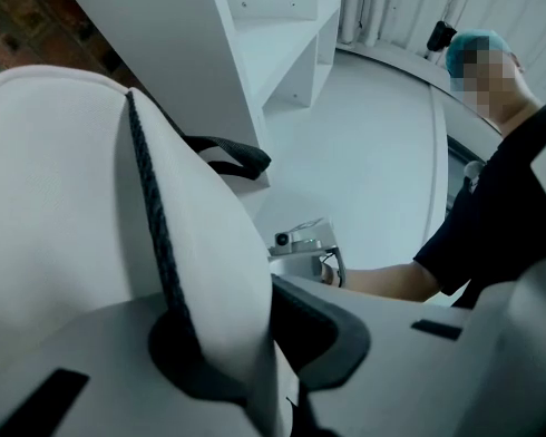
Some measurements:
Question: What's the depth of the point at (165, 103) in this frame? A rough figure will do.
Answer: About 25cm.

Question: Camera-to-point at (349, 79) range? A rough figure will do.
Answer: About 91cm.

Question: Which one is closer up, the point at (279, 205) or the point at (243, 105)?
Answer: The point at (243, 105).

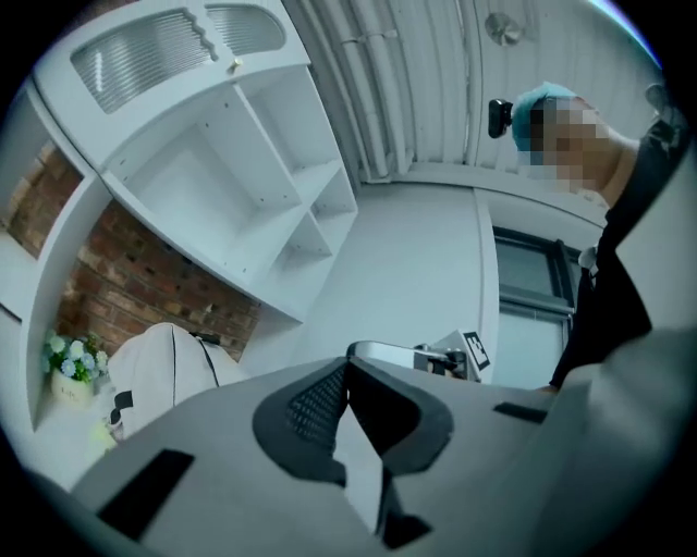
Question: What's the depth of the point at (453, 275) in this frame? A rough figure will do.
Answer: About 87cm.

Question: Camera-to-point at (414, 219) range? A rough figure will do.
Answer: About 116cm.

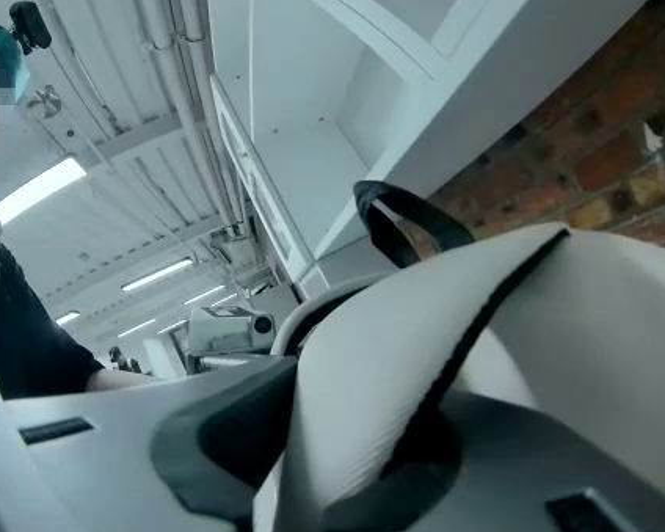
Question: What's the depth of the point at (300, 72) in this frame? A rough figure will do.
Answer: About 37cm.

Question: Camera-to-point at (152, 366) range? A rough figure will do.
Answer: About 428cm.

